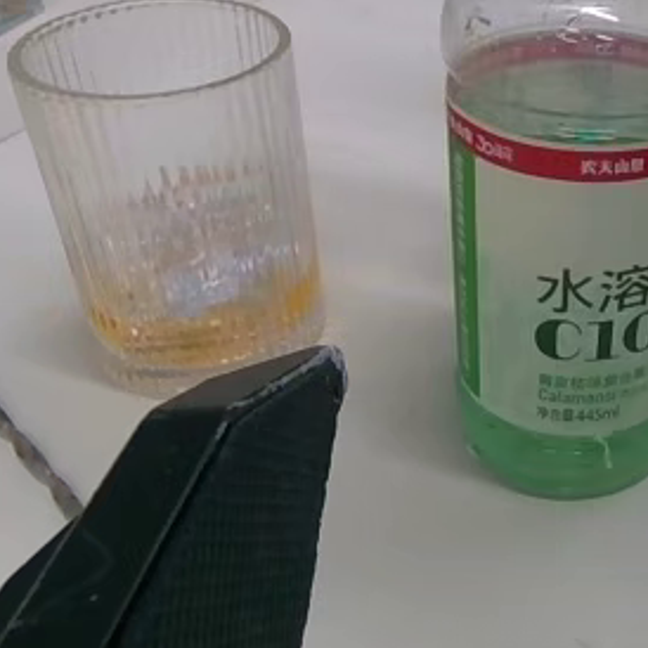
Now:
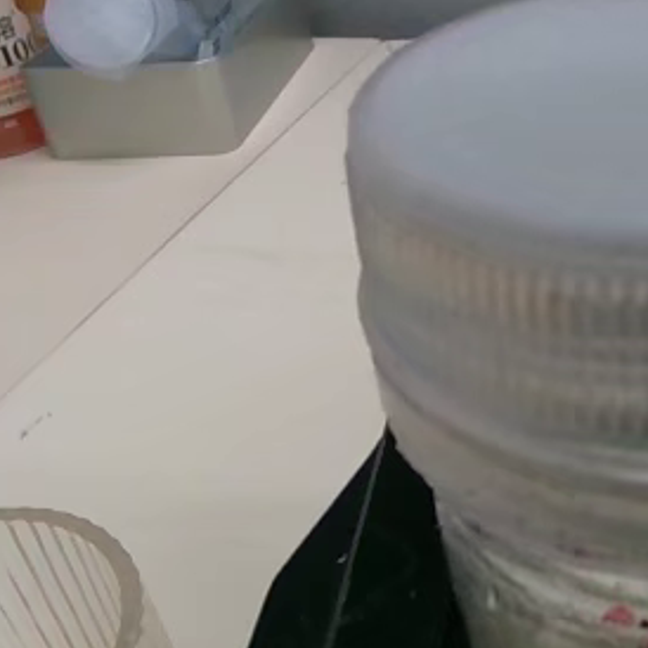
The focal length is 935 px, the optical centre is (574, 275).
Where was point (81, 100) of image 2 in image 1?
out of view
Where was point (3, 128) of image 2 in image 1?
out of view
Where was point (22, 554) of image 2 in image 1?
[211, 30]
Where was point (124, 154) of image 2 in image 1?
out of view
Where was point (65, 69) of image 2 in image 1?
out of view
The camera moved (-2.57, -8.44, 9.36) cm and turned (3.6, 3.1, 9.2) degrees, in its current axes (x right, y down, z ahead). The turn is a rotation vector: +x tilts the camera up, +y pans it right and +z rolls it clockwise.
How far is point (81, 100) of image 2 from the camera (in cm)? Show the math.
Same point in image 1: out of view, so can't triangulate
Depth by eye ≈ 48.3 cm
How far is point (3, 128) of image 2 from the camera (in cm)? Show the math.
Same point in image 1: out of view, so can't triangulate
Depth by eye ≈ 50.0 cm
